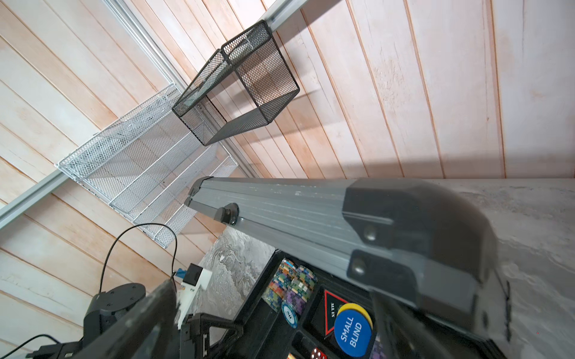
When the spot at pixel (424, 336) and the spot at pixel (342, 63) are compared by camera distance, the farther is the spot at pixel (342, 63).
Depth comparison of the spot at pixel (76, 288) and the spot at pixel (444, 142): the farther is the spot at pixel (76, 288).
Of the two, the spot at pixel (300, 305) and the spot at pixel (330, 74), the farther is the spot at pixel (330, 74).
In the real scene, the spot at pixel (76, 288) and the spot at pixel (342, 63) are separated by 81 centimeters, point to point.
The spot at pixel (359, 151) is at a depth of 48 centimeters.
